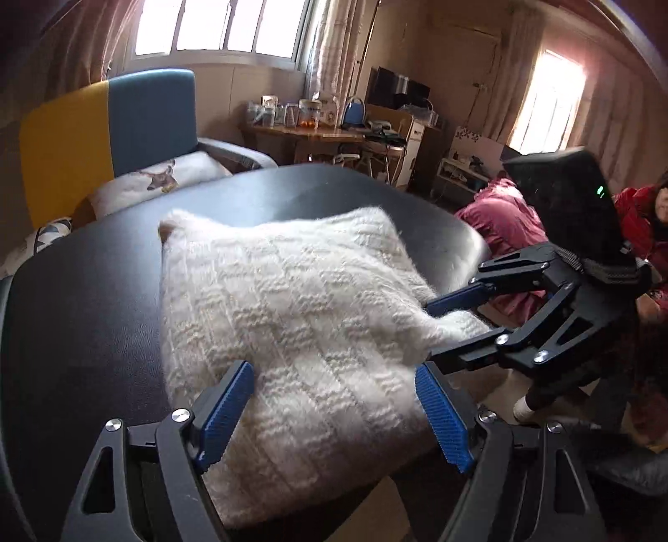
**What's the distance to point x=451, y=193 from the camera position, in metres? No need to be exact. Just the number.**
2.33

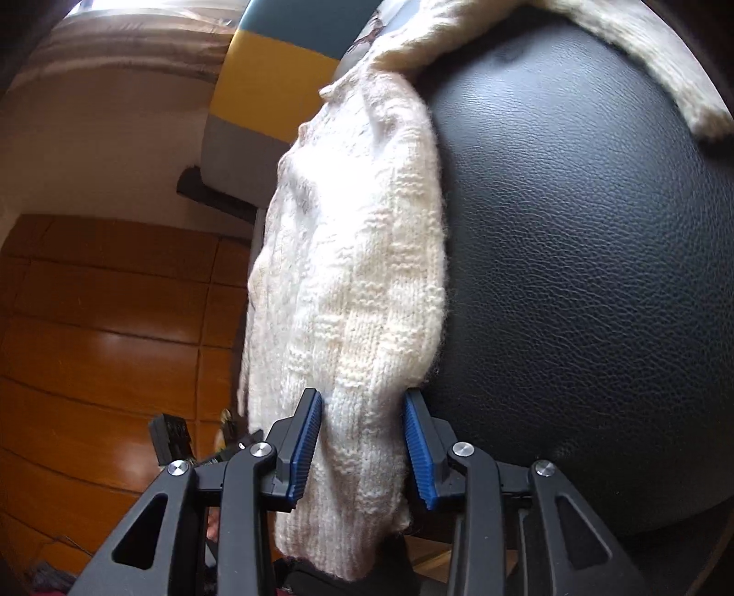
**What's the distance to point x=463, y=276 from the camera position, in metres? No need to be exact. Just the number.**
0.13

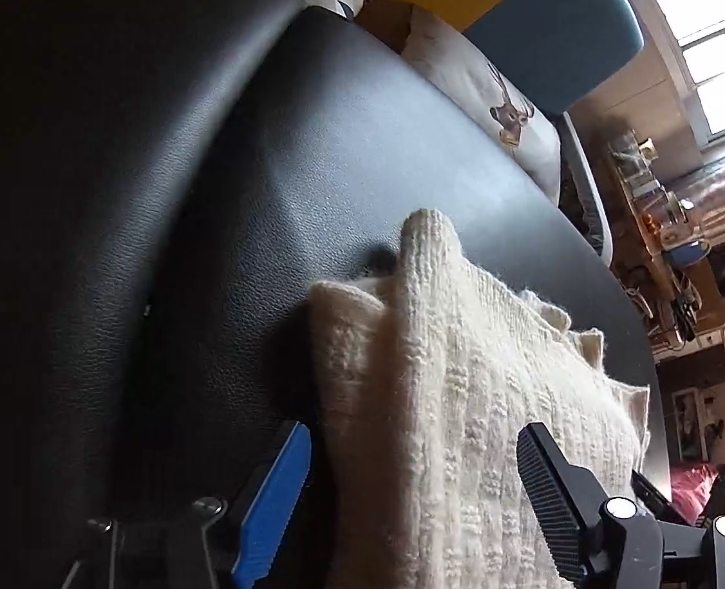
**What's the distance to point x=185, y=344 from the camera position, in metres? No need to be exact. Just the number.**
0.16

